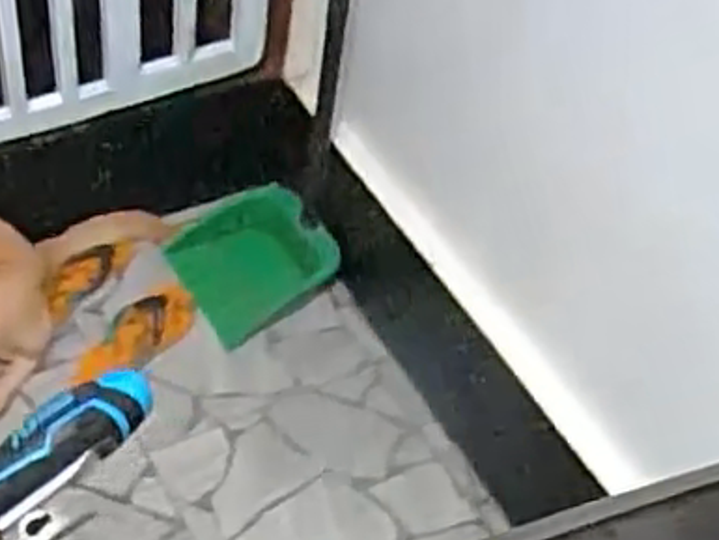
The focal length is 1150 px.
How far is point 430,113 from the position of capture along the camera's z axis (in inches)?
75.59

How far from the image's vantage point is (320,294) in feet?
6.34

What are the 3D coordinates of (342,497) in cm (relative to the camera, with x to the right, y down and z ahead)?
(-2.5, 33.9, 169.1)

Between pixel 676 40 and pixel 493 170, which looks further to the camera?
pixel 493 170

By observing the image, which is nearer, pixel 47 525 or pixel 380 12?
pixel 47 525

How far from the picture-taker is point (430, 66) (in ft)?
6.19

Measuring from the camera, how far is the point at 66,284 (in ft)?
6.09

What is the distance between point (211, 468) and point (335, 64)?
0.70 m

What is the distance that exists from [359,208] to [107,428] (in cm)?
150.7

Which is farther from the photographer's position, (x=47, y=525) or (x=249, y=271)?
(x=249, y=271)

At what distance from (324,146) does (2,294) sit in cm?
56.8

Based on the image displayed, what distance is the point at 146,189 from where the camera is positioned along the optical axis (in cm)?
196.3

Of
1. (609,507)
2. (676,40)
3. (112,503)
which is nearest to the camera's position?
(609,507)

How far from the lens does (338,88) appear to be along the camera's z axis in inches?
73.79

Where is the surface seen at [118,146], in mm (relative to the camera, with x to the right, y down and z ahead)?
(-403, -206, 1910)

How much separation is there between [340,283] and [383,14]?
435mm

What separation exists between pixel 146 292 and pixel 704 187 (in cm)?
92.2

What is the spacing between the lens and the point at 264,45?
186.4 centimetres

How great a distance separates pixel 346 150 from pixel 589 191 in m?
0.41

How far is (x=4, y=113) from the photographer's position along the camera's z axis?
1661mm

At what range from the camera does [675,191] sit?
1.95 meters

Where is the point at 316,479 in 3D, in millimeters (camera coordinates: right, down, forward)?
(-64, 312, 1692)

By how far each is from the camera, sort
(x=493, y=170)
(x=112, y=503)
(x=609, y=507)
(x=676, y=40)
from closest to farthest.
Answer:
1. (x=609, y=507)
2. (x=112, y=503)
3. (x=676, y=40)
4. (x=493, y=170)
